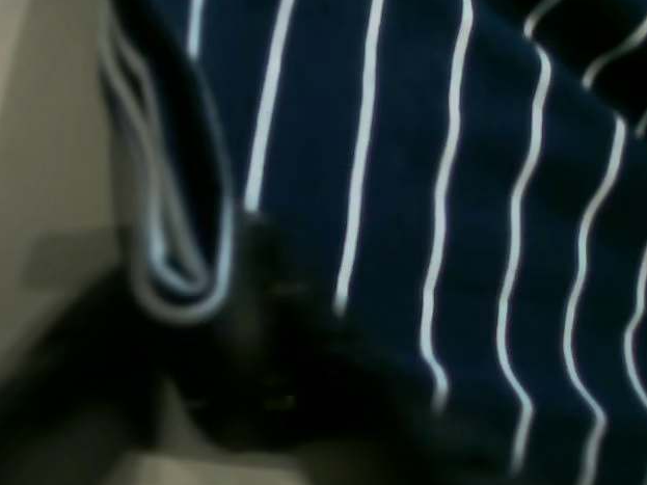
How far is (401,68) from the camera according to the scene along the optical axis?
0.512ft

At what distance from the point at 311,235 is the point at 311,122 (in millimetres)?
27

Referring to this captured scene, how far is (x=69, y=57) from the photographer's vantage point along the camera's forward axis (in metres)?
0.125

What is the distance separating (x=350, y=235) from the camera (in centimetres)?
14.3

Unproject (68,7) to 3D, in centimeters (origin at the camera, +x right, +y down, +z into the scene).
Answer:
(-6.0, -5.5, 12.7)

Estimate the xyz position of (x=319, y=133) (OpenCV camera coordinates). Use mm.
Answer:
(-2, -26, 141)

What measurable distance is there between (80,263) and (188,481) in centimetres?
5.4

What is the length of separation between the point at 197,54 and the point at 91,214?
4.3 centimetres

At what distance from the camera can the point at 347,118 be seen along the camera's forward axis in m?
0.146

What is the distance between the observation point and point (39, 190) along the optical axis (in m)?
0.119

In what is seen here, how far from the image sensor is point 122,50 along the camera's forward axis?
122mm

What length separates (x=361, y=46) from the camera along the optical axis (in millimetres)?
150

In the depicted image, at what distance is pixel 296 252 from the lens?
13.5 cm

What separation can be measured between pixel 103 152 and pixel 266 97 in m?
0.040

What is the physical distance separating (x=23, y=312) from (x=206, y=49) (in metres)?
0.072

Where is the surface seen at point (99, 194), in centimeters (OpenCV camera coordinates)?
(-5.2, -1.1, 12.4)

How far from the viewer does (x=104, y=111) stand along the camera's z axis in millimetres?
125
